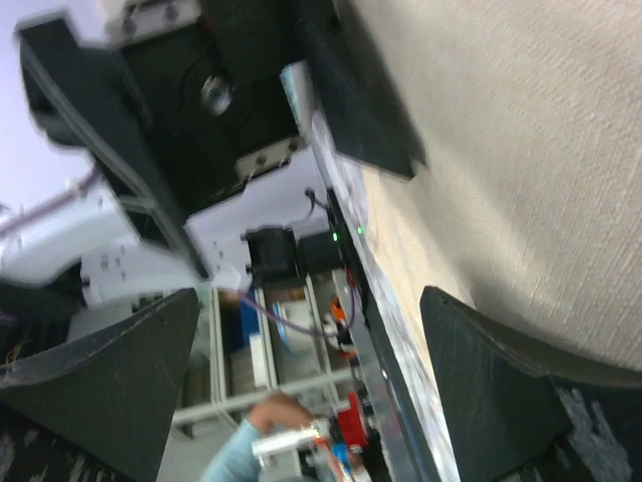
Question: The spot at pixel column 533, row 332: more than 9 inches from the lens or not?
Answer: No

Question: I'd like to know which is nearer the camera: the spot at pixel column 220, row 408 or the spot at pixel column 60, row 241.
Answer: The spot at pixel column 60, row 241

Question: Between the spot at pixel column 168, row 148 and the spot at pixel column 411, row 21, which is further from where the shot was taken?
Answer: The spot at pixel column 168, row 148

